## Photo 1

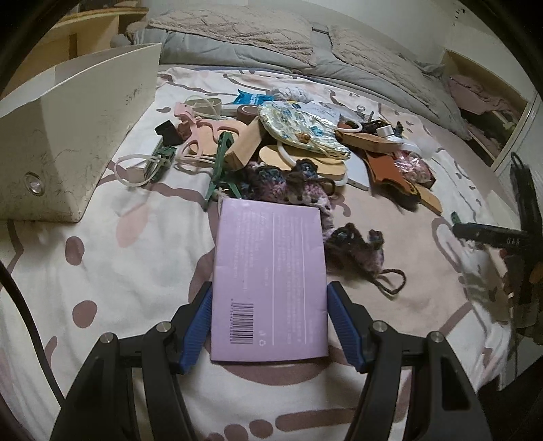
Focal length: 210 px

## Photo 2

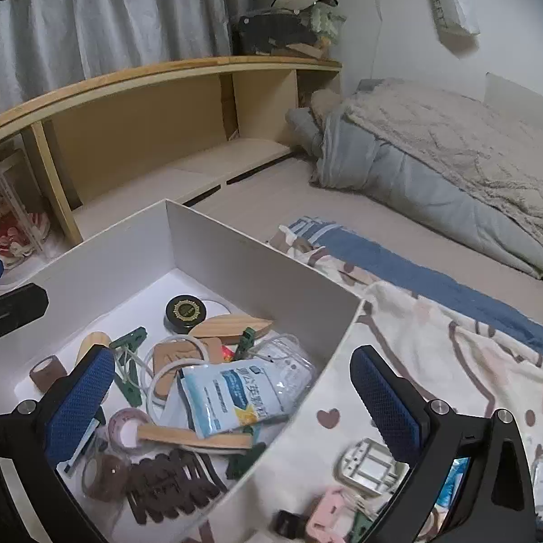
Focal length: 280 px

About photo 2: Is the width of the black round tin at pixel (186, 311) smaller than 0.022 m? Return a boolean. false
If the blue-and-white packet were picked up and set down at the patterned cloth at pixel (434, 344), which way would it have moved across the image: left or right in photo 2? right
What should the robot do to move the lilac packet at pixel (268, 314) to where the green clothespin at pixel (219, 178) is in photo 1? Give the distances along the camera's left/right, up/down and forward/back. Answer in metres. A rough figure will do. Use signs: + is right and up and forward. -0.04, 0.09, 0.06
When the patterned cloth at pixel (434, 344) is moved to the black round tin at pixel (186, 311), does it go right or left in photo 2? left
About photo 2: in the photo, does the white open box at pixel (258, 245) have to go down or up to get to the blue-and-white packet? down
